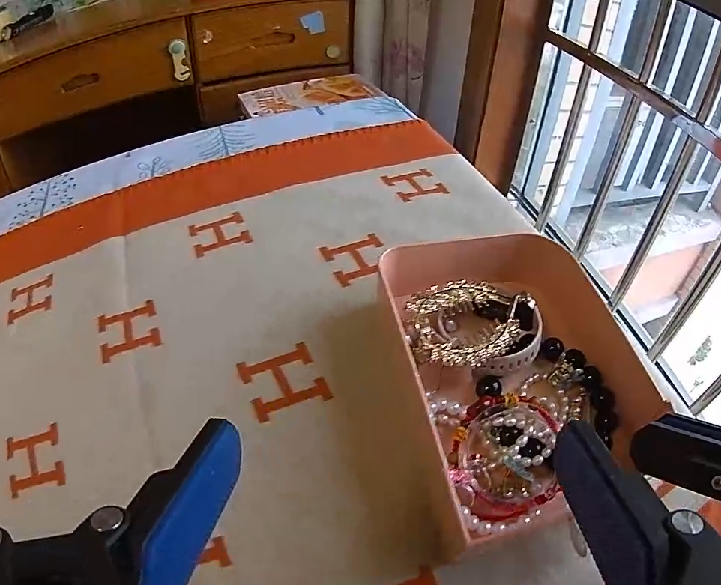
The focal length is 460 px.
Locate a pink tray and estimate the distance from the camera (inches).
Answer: (395, 337), 9.8 in
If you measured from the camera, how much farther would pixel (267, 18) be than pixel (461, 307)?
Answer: Approximately 20.5 in.
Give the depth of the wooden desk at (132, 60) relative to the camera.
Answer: Approximately 30.0 in.
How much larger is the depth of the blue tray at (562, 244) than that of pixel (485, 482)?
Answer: Not in view.
